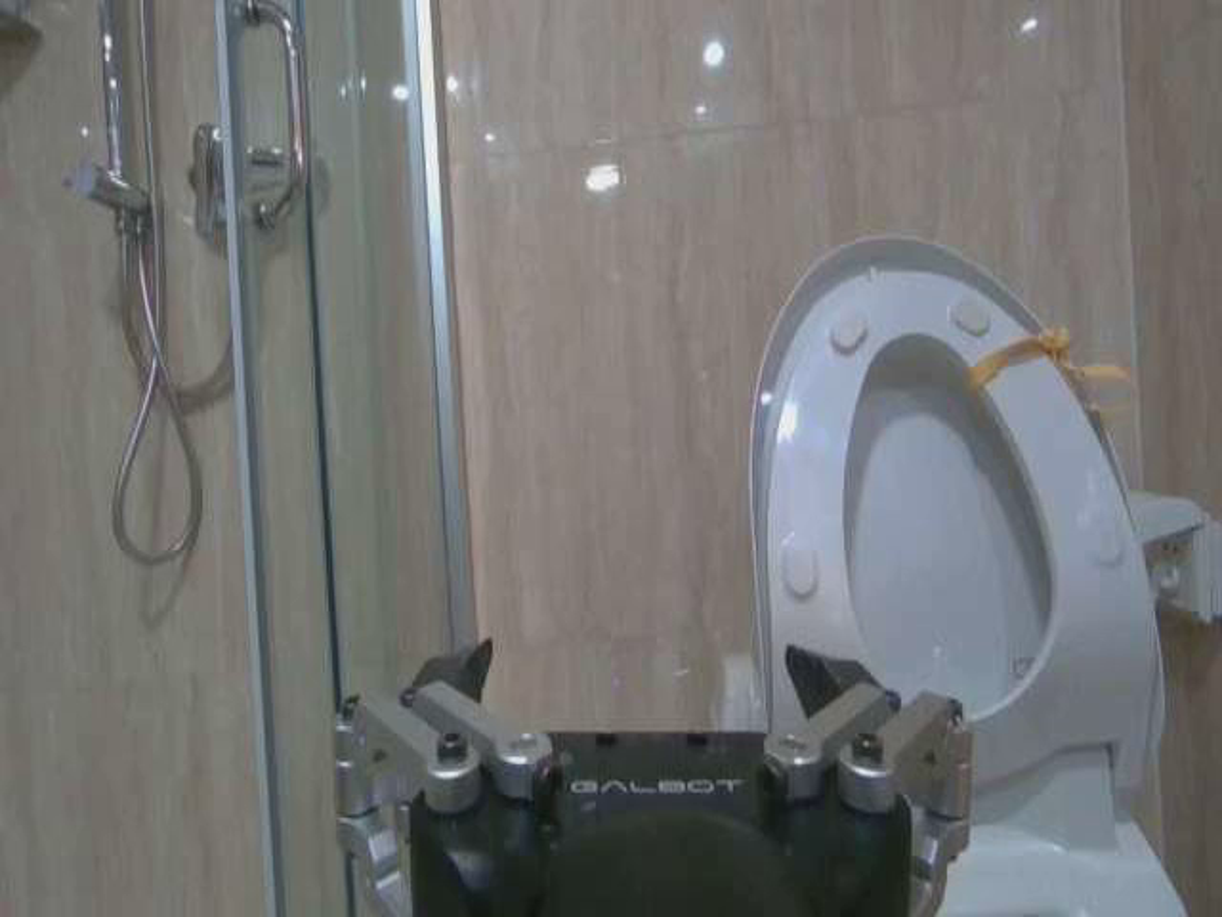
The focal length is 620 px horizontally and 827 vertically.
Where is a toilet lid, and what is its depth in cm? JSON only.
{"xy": [948, 545], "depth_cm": 67.0}
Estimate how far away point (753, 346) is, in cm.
92.5
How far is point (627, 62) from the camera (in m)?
0.955
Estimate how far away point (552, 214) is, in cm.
94.8
